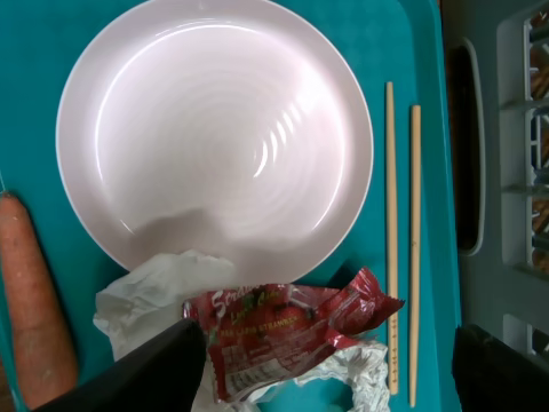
Q: If the gripper were lined up over the carrot but meant to reach the shiny red snack wrapper, which way should it shift in the image, left or right?
A: right
Q: From the camera's view, which side of the shiny red snack wrapper should you push, right or left, to slide it away from the carrot?
A: left
Q: Is the white tissue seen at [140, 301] in the direction the gripper goes when it moves left in the camera image?
A: yes
Q: Which vertical rule-of-thirds line is the white tissue farther from: right or left?
A: right
